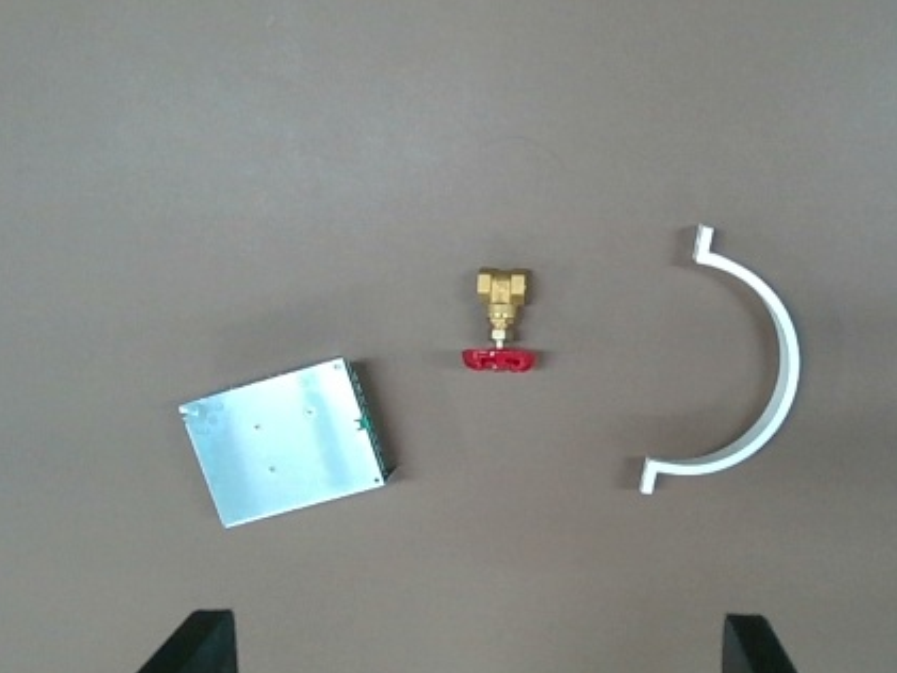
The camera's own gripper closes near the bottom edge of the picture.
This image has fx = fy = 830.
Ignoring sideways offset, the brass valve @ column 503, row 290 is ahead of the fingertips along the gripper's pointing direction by 43 cm.
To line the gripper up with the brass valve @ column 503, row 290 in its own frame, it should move 1 cm left and 7 cm up.
